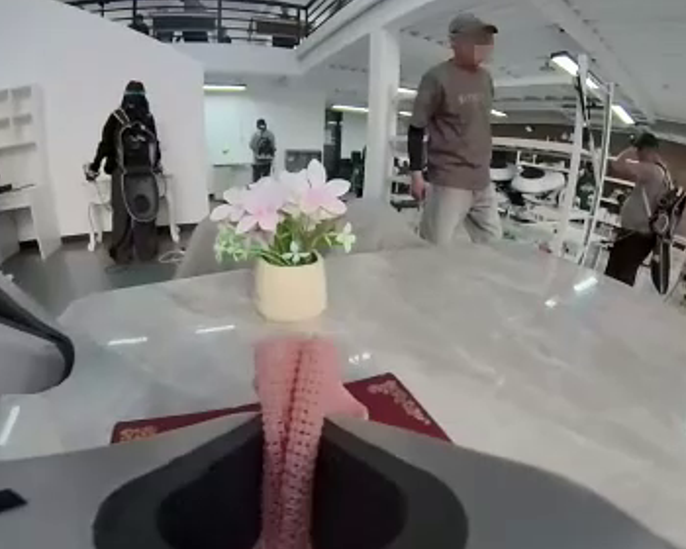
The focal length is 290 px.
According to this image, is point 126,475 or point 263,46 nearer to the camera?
point 126,475

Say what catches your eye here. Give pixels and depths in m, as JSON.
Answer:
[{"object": "pink cloth", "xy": [293, 412], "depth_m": 0.085}, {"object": "pale marble table", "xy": [543, 338], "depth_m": 0.401}, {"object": "dark red book", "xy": [396, 400], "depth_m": 0.222}]

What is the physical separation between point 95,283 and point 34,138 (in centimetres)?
206.5

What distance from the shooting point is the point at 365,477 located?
6.8 cm

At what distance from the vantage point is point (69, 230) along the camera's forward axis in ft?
8.33

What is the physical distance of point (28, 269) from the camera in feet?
6.35

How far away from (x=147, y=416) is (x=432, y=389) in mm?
279

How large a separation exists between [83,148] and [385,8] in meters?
3.65

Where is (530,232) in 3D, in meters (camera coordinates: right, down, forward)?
(1.474, -0.317, 2.174)

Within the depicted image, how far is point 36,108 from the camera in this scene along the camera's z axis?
190.2 cm

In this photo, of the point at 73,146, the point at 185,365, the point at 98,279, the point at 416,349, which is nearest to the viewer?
the point at 185,365

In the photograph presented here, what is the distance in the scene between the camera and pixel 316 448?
0.274 feet

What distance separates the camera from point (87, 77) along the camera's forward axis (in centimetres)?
211.4

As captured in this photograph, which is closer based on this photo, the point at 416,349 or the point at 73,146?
the point at 416,349

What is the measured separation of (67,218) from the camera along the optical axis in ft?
8.18

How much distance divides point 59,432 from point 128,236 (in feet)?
9.47

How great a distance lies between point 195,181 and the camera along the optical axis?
3151mm

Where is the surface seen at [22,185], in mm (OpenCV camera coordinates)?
(-3556, -1012, 2071)
